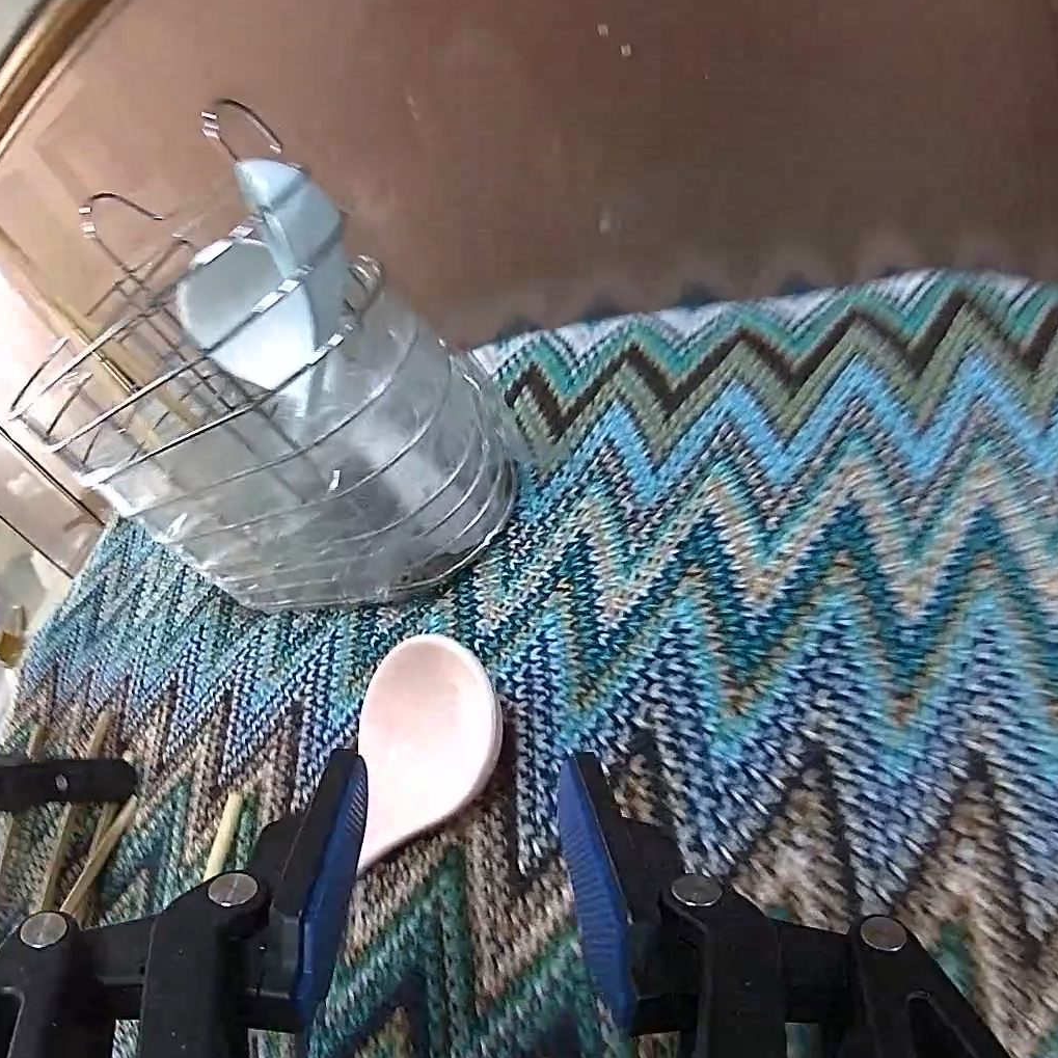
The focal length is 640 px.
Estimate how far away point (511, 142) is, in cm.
20.6
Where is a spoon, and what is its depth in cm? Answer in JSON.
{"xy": [430, 723], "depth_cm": 16.7}
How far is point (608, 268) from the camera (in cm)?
24.7
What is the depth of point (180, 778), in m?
0.226
